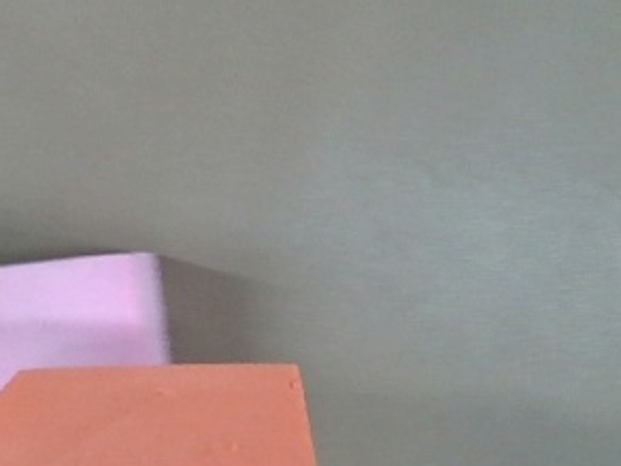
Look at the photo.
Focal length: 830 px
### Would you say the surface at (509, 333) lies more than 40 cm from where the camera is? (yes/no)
No.

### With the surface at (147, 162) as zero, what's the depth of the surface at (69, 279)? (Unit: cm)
-6.1 cm.

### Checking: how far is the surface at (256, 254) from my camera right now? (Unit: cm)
31.9 cm.

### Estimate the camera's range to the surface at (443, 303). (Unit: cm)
32.3 cm.

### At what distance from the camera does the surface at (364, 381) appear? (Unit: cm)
32.0 cm.

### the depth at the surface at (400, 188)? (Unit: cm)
32.3 cm.

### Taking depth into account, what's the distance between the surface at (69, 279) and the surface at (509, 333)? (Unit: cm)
16.8 cm.

